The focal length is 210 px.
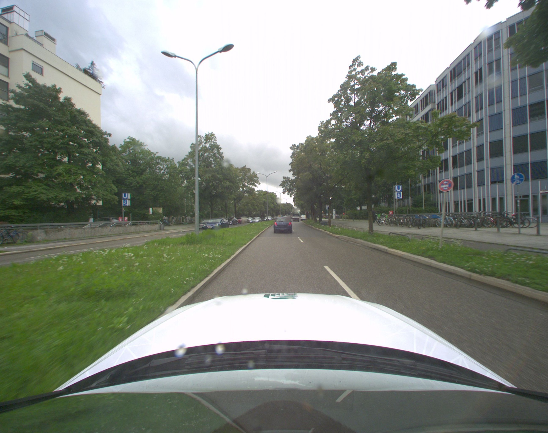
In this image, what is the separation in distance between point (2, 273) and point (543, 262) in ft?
41.6

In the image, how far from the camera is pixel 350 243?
12.1 m

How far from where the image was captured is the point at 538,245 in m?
7.43

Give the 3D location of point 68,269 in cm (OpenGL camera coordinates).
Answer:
(-518, -132, -506)

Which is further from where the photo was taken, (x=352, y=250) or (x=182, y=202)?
(x=182, y=202)

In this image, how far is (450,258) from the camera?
235 inches

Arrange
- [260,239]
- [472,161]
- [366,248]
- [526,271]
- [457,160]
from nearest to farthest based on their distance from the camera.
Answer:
[526,271]
[366,248]
[260,239]
[472,161]
[457,160]

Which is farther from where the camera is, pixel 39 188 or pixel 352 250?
pixel 39 188

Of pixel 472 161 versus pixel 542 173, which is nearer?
pixel 542 173

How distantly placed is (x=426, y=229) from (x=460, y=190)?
20342 millimetres

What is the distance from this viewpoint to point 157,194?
35548mm

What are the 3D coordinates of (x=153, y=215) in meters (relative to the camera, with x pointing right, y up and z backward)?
(-20.70, -0.11, -34.19)

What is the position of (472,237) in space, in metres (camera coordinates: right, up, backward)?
(9.78, -1.08, -10.32)

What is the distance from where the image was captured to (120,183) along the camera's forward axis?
120 ft

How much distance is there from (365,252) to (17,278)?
10.0 meters

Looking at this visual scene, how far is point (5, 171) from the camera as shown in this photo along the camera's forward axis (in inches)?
732

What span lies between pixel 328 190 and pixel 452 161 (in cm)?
1966

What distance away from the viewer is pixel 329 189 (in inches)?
1075

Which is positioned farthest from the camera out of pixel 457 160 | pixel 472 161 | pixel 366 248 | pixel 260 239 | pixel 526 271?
pixel 457 160

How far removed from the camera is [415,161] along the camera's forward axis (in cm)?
1051

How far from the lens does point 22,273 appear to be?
4770 millimetres

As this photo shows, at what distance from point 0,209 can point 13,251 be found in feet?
39.7

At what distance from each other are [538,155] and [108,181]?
4802 cm
